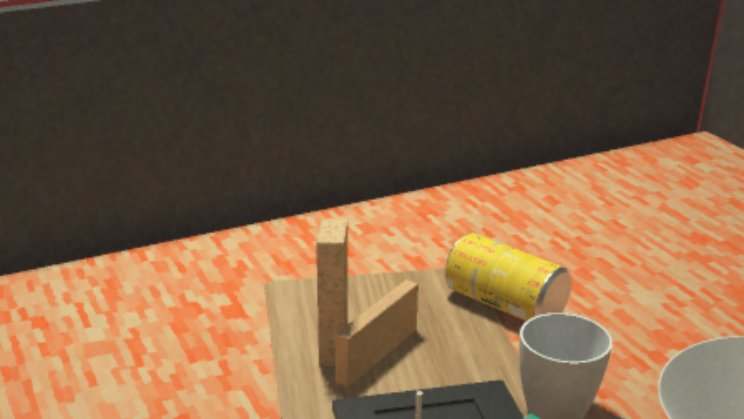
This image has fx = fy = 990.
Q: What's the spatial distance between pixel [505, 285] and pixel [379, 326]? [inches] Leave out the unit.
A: 5.9
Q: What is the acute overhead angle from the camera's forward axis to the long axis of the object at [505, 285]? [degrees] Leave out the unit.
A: 50
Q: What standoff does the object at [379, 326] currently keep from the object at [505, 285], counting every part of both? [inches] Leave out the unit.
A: 2.7
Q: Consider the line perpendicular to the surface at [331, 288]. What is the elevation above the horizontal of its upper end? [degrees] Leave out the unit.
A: 0
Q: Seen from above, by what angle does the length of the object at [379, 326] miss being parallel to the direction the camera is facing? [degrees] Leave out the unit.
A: 34
